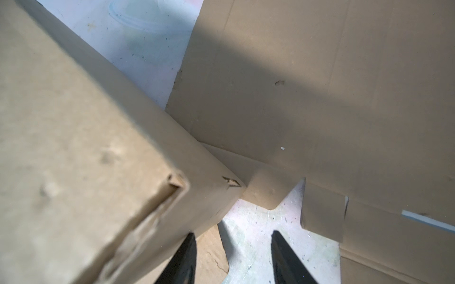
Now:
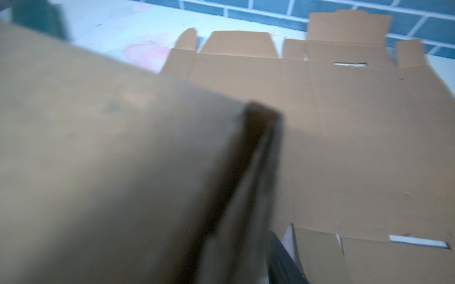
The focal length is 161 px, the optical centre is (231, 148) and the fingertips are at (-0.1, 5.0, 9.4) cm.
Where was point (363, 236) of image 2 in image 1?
[373, 204]
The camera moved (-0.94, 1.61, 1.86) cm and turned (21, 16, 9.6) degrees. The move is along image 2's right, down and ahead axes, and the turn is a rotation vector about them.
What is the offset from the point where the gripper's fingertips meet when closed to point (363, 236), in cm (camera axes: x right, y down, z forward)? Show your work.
Same point in image 1: (373, 204)
Lens distortion: small, but non-square pixels can throw off triangulation
Estimated depth ≈ 16.5 cm
Right of the camera ≈ 13.6 cm
Down from the camera ≈ 8.5 cm
Offset = (right, down, depth) - fingertips = (13.6, 8.5, 16.5) - (-0.1, 5.0, 9.4) = (13.7, 3.5, 7.1) cm
Between the fingers? no
